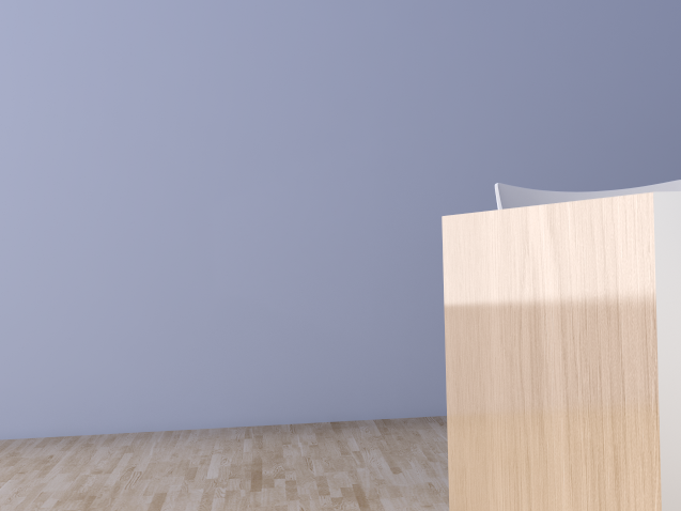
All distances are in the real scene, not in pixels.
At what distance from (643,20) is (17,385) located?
105 inches

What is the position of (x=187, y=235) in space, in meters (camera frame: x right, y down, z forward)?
(-0.55, -0.07, 3.46)

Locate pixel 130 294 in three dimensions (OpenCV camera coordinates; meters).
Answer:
(-0.74, 0.14, 3.45)

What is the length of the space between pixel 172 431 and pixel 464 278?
2.10 meters

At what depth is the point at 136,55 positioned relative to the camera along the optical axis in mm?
3431

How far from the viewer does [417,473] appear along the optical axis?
272 cm

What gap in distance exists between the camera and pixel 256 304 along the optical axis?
348cm

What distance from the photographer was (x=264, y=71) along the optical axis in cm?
347

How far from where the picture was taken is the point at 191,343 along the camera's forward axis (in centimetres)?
347

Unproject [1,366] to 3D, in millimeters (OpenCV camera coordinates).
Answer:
(-1181, 385, 3418)

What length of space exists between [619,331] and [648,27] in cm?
299

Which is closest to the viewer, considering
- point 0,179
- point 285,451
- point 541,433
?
point 541,433

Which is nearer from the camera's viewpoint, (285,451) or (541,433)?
(541,433)

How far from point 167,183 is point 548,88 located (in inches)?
57.7

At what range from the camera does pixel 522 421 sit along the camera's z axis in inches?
49.8

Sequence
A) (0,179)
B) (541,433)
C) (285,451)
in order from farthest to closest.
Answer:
(0,179) → (285,451) → (541,433)

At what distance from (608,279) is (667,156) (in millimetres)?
2882

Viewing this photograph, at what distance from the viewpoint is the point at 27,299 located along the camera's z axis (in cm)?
342

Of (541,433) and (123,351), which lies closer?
(541,433)

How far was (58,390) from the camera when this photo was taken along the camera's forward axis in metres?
3.44

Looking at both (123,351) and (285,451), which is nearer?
(285,451)

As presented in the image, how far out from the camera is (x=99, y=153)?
11.3 ft

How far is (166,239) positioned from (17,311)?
0.57 m
